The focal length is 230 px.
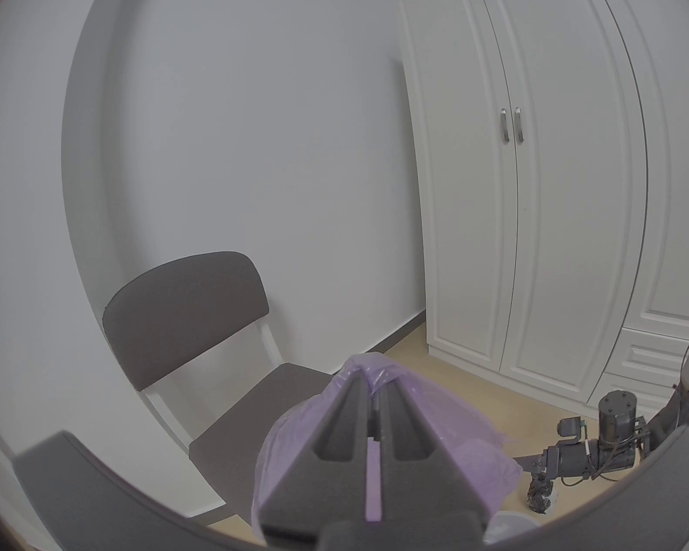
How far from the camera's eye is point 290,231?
2.652 feet

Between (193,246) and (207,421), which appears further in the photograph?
(207,421)

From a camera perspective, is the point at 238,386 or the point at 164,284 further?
the point at 238,386

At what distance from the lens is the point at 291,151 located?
29.11 inches

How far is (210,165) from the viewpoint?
59.9cm

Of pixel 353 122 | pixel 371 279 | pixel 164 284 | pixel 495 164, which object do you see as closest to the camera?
pixel 164 284

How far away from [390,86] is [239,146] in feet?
2.793

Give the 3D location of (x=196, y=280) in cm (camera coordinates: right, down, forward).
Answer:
(-33.0, 1.6, 45.8)

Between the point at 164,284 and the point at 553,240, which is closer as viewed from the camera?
the point at 164,284

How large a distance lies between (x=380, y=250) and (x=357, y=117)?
63.2cm

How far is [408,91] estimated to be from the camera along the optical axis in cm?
70.6

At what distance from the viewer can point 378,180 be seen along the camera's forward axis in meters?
1.003

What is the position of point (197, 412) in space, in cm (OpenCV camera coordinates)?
(-54.3, 50.3, 68.6)

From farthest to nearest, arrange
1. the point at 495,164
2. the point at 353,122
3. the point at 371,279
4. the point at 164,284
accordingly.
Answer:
1. the point at 371,279
2. the point at 353,122
3. the point at 495,164
4. the point at 164,284

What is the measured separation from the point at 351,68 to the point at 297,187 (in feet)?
2.091

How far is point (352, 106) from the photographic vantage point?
0.834 meters

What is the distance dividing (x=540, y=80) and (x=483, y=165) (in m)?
0.335

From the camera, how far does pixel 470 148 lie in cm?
62.8

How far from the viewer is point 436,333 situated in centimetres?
105.6

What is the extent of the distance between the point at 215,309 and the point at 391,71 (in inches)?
52.41

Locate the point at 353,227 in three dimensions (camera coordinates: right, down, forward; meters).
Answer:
(0.039, -0.208, 0.973)

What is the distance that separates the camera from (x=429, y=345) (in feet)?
3.742

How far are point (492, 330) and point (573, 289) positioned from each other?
36.4 cm
